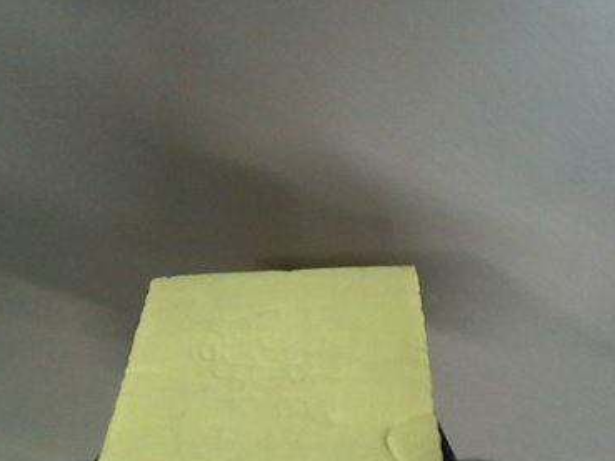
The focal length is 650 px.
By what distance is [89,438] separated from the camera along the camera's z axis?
230 mm

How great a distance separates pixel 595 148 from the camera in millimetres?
154

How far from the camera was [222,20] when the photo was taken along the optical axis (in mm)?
148

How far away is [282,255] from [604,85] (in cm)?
9.3

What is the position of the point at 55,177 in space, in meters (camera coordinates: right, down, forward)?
(-0.068, -0.015, 0.176)

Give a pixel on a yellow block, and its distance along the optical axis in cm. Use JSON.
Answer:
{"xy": [270, 408], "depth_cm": 12.6}

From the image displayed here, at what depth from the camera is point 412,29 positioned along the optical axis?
0.472 feet

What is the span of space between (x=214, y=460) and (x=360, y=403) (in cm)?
2.9

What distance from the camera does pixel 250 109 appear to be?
159 millimetres

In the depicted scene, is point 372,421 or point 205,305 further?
point 205,305

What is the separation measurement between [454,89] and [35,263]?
5.10 inches

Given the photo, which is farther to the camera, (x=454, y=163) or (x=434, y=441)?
(x=454, y=163)

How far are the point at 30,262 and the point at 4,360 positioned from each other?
43mm

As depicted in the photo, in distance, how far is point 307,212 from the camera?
0.566ft

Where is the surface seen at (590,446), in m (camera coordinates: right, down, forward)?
(0.090, 0.068, 0.205)

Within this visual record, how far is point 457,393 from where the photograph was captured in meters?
0.200

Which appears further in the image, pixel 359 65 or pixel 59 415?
pixel 59 415

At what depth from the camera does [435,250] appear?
0.571 feet
